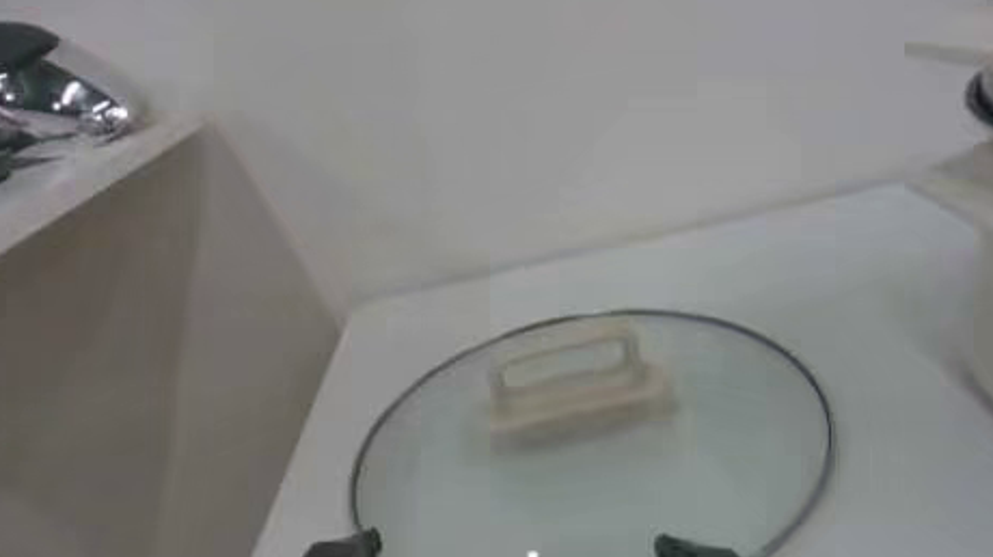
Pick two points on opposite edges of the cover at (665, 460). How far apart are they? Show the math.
Physical size ≈ 28.2 cm
Edge pixels: (357, 460), (832, 460)
Size in the image = 832 - 357 = 475 px
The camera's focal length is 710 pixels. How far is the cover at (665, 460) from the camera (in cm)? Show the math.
Depth = focal length · physical size / size in the image = 710 · 28.2 / 475 = 42.2 cm
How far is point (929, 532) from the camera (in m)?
0.316
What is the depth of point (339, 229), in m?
0.646
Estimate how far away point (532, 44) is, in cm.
56.2
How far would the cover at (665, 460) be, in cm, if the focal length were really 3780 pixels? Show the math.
Depth = focal length · physical size / size in the image = 3780 · 28.2 / 475 = 224.4 cm
